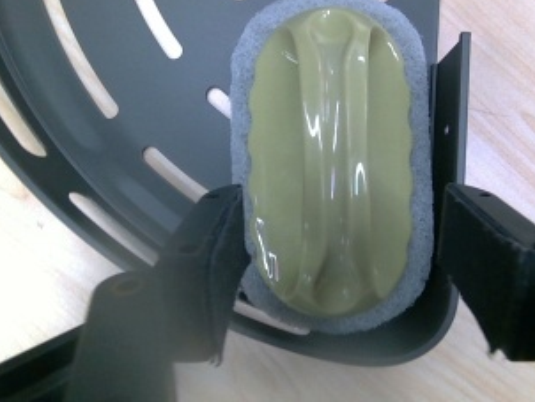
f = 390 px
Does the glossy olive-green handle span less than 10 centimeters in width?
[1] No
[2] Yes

[2]

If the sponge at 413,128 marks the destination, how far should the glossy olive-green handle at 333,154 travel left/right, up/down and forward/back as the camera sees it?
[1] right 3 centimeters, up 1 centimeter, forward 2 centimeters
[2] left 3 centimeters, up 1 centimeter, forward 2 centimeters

[1]

